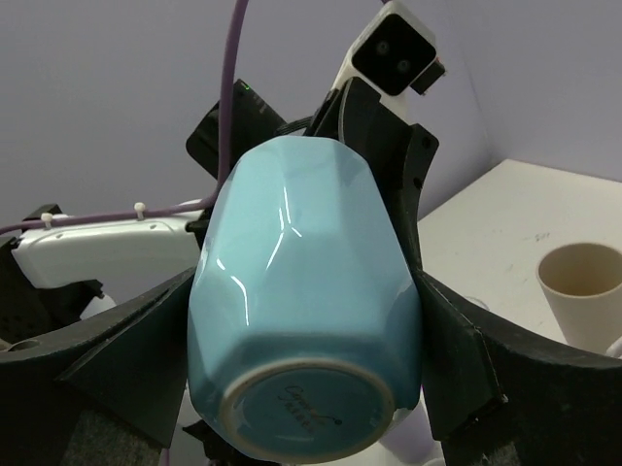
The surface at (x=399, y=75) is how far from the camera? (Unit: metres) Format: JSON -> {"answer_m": 0.25}
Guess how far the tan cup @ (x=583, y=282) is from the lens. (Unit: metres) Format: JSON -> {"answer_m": 0.46}
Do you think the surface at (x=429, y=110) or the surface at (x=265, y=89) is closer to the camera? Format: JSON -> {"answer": "surface at (x=265, y=89)"}
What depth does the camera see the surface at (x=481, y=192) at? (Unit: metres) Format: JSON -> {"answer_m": 0.83}
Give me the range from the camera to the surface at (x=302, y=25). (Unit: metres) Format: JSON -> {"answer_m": 0.69}
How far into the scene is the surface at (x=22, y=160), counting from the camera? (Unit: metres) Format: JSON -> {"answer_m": 0.59}
